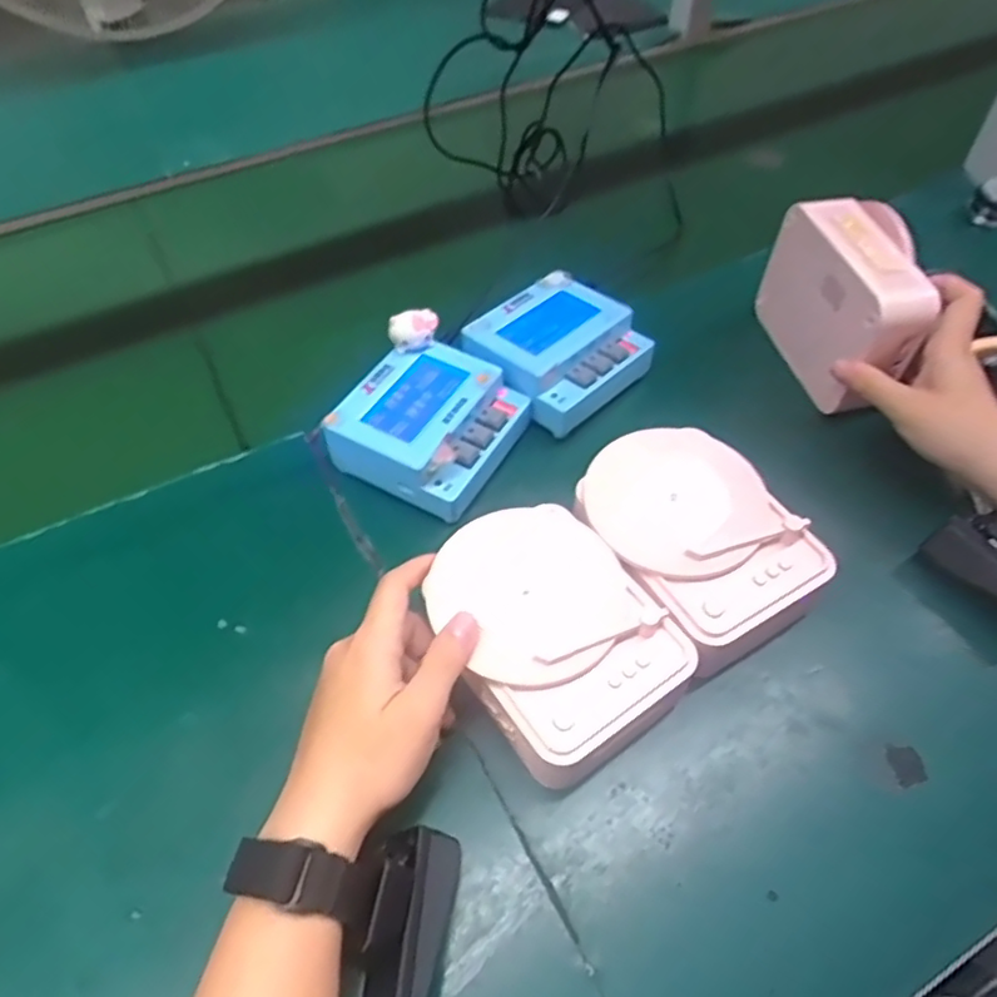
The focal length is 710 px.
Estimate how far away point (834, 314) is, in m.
0.467
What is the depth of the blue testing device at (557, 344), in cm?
50.8
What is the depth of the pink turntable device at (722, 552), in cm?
41.6
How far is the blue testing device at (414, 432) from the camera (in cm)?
46.5
